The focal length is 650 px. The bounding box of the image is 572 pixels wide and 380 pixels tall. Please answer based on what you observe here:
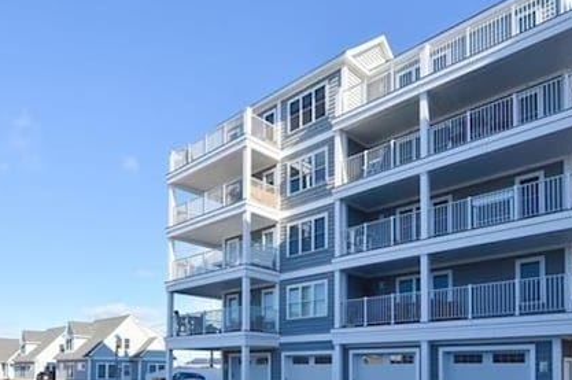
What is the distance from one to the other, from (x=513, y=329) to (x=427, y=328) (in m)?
3.05

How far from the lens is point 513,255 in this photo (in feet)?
69.8

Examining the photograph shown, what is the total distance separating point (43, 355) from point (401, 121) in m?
67.8

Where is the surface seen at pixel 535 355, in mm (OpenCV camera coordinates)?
(7279, 4840, 19054)

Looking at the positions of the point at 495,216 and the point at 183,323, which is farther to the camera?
the point at 183,323

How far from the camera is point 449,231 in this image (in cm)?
2143

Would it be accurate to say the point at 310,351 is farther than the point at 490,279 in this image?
Yes

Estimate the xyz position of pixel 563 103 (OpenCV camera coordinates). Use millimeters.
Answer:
(8138, -2538, 19223)

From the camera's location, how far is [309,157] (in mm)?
28307

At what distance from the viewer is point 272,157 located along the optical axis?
29.3 metres

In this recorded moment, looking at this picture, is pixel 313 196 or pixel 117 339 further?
pixel 117 339

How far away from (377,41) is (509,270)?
40.6ft

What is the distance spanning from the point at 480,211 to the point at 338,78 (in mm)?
9047

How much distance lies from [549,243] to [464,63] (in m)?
6.30

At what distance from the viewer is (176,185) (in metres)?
32.7

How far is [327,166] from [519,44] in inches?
385

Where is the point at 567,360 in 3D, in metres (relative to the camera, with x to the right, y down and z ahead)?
(8.41, 5.09, 19.54)

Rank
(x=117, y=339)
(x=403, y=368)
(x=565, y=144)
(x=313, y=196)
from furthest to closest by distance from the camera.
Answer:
(x=117, y=339) > (x=313, y=196) > (x=403, y=368) > (x=565, y=144)

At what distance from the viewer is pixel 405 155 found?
81.1 ft

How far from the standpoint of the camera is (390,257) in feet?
75.0

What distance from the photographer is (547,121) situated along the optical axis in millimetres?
18546

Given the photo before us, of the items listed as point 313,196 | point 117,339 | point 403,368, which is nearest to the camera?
point 403,368

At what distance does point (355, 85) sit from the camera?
1040 inches
